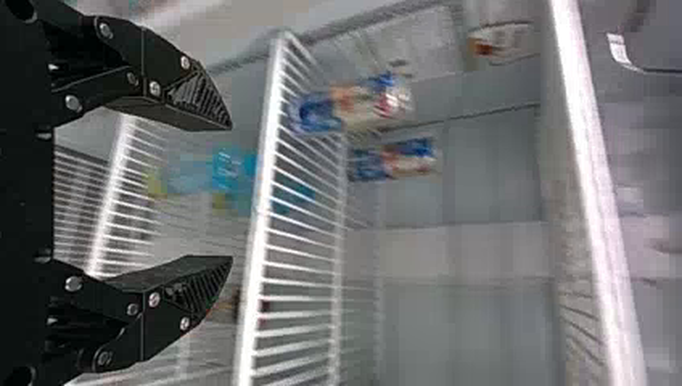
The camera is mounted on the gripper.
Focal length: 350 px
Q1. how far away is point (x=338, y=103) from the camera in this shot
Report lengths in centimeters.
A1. 36.8 centimeters.

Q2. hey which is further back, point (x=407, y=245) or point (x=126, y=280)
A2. Point (x=407, y=245).

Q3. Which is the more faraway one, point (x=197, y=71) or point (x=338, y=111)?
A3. Point (x=338, y=111).

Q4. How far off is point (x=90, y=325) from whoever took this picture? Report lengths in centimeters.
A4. 10.3 centimeters.

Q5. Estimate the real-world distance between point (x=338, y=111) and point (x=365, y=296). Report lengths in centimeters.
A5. 37.9 centimeters.

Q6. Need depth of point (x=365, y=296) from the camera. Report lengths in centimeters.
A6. 62.8 centimeters.

